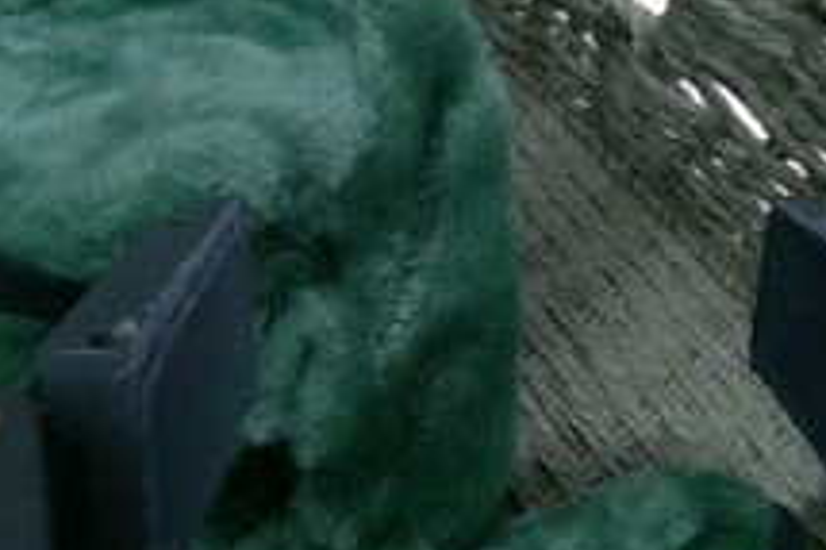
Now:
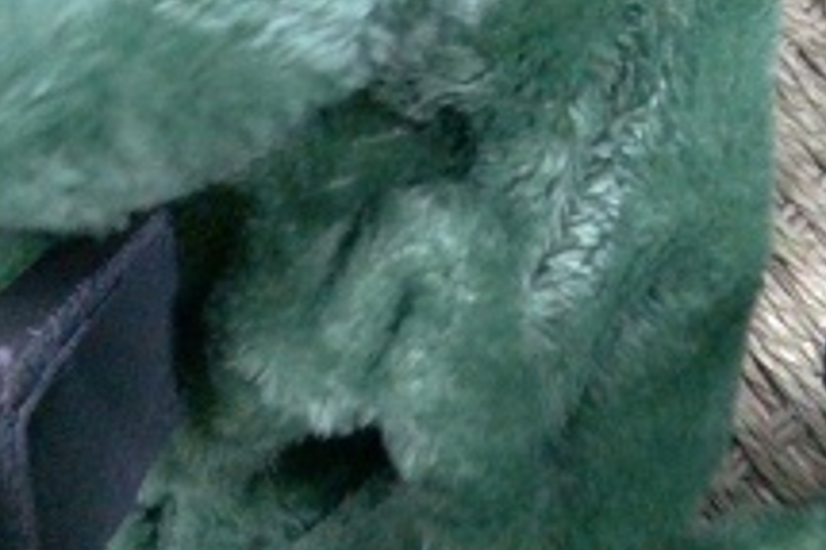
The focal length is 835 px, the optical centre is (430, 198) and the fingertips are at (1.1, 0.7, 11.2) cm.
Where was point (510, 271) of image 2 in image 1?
[365, 333]
